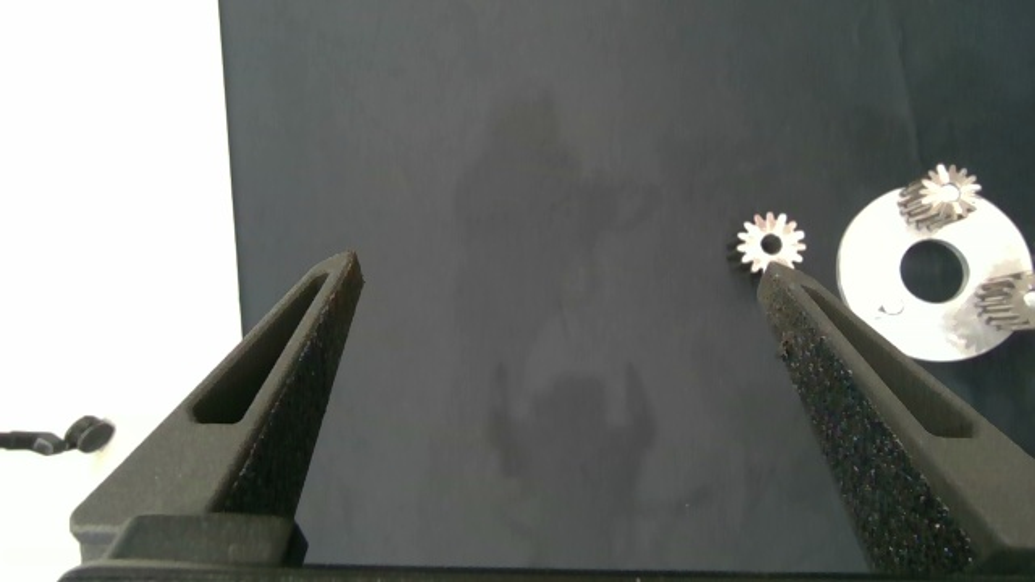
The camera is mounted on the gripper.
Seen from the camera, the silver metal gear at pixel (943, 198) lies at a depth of 38.2 cm.
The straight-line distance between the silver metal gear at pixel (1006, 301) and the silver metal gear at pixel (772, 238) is 17.0 cm.
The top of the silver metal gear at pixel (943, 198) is 4.0 cm above the table.
